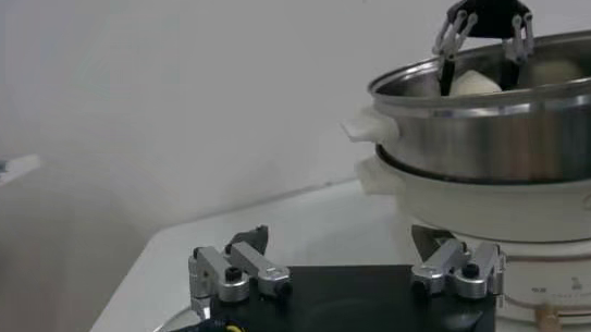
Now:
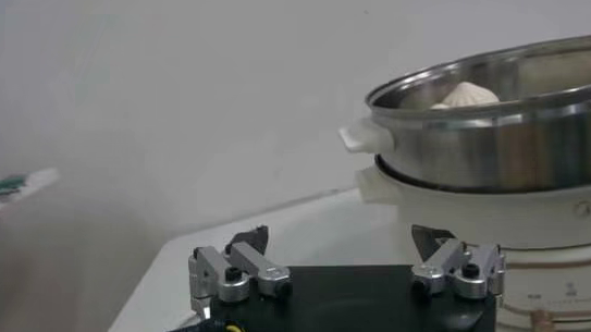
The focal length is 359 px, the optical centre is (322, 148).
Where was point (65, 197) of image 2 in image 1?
[52, 186]
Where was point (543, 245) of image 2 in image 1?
[549, 238]
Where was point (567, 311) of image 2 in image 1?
[571, 306]
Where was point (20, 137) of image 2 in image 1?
[4, 123]
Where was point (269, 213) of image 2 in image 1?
[267, 204]
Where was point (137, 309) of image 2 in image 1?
[126, 302]
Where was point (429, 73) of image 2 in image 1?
[432, 64]
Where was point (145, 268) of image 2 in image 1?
[134, 260]
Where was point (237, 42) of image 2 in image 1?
[233, 30]
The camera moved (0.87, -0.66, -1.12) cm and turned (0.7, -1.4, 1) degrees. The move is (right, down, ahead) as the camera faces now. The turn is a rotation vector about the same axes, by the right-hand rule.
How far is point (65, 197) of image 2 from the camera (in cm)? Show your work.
In image 1: (52, 186)
Lens distortion: small
Without the rotation = (52, 186) rotated by (-0.7, 1.4, -1) degrees = (66, 194)
Disparity in y = 194 - 197 = -3 px, too small to triangulate
Depth by eye ≈ 68.2 cm
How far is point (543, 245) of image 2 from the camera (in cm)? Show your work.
In image 1: (549, 238)
Lens distortion: small
Without the rotation = (549, 238) rotated by (-0.7, 1.4, -1) degrees = (564, 240)
Disparity in x = 564 - 543 = 21 px
Pixels from centre = 564 - 322 = 242 px
Depth = (focal length * move right - pixels from centre * move ahead) / disparity = (359 * 0.87 - 242 * (-1.12)) / 21 = (312.33 - (-271.04)) / 21 = 583.37 / 21 = 27.8 cm
